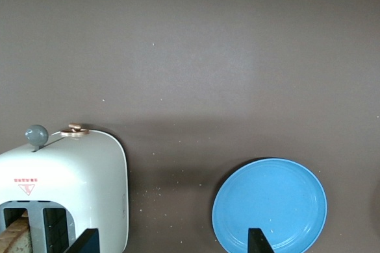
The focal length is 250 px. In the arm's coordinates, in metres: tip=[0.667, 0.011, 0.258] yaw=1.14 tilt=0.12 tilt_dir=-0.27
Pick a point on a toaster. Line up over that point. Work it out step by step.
Toaster: at (26, 185)
Where the gripper would land: (181, 142)
Offset right in the image: about -0.159 m
Offset up in the image: about -0.005 m
Image right, in the arm's axes = (cos(yaw), sin(yaw)) = (cos(1.14), sin(1.14)) = (0.418, 0.909)
Image up, in the arm's axes = (-sin(yaw), cos(yaw)) = (-0.909, 0.418)
Move = offset right * image right + offset up * image up = -0.159 * (0.418, 0.909) + (-0.005) * (-0.909, 0.418) = (-0.062, -0.147) m
New position = tip + move = (0.667, 0.011) + (-0.062, -0.147) = (0.605, -0.136) m
Length of the move = sqrt((-0.062)^2 + (-0.147)^2) = 0.160 m
Lined up before moving (within 0.02 m)? 0.160 >= 0.02, so no
